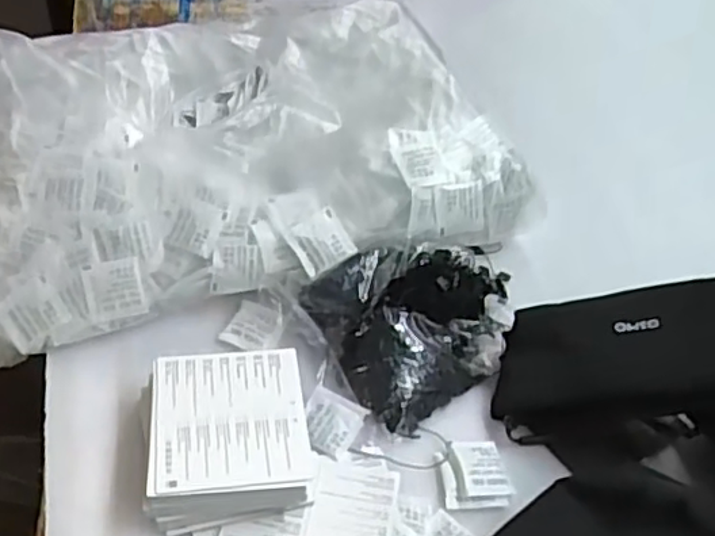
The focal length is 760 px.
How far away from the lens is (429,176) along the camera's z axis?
604 millimetres

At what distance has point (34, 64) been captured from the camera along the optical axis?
653mm

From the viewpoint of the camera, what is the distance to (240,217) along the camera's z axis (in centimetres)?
55.7

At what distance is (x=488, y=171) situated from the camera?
622 mm

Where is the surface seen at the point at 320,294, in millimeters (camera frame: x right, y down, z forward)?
(-27, 19, 545)

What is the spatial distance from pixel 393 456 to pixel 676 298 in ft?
0.700

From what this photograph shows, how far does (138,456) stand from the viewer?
1.551ft

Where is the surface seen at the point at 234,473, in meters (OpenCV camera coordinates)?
(-0.070, 0.117, 0.429)

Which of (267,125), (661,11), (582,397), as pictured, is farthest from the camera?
(661,11)

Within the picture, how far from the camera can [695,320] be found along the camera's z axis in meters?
0.492

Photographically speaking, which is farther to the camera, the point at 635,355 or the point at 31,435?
the point at 31,435

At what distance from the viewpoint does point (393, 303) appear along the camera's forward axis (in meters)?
0.530

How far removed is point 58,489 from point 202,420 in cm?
9.7

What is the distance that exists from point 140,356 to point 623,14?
80.2 cm

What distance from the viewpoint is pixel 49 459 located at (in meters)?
0.469

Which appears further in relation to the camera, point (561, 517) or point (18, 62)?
point (18, 62)

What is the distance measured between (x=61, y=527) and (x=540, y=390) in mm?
315

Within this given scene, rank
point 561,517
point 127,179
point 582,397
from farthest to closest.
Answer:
point 127,179
point 582,397
point 561,517

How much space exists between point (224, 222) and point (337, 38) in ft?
0.980

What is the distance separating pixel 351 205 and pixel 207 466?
0.235 metres

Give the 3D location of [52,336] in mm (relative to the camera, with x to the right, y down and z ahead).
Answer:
(-212, 47, 518)

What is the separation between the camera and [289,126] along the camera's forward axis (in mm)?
635

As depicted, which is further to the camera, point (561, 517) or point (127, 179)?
point (127, 179)
